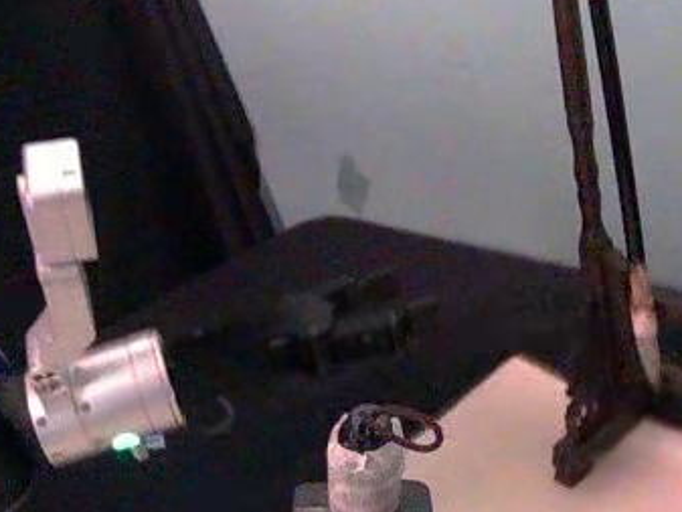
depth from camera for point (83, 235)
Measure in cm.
I'd estimate 33.8 cm.
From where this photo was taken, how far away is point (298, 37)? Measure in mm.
878 mm, roughly.
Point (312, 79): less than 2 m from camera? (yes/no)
yes
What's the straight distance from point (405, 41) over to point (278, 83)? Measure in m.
Approximately 0.255 m.
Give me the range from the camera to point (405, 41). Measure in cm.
74.6 cm or so.
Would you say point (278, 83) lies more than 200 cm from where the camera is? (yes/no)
no
